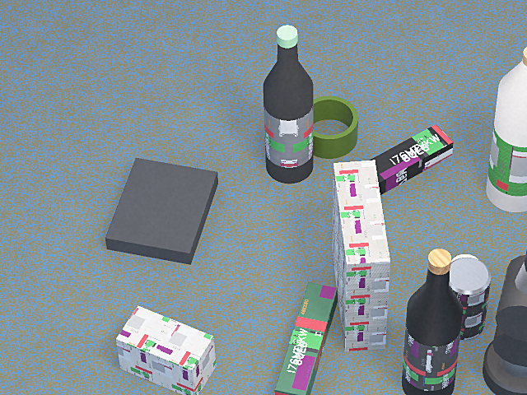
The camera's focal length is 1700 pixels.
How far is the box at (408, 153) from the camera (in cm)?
275.0
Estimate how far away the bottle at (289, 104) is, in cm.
255.0
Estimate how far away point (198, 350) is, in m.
2.405
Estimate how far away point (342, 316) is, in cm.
248.9
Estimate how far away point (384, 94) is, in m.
2.809
